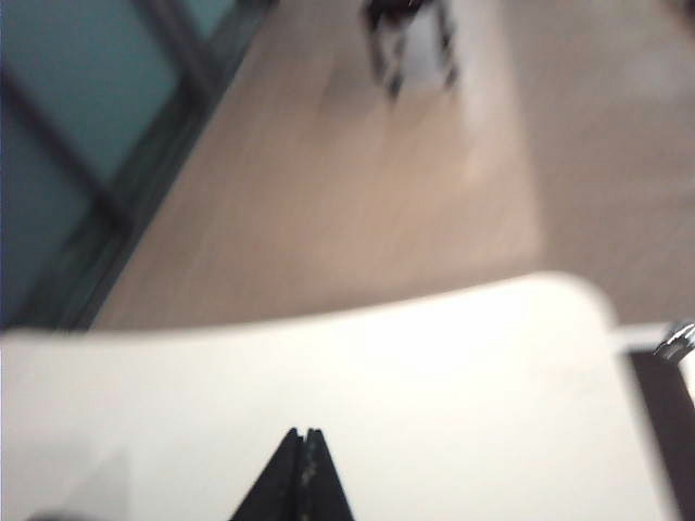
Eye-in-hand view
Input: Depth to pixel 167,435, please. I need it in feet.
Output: 1.5 feet
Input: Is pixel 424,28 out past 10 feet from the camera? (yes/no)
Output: no
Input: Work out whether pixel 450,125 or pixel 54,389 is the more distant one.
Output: pixel 450,125
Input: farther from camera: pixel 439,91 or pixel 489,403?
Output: pixel 439,91
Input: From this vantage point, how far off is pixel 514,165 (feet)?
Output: 5.2 feet
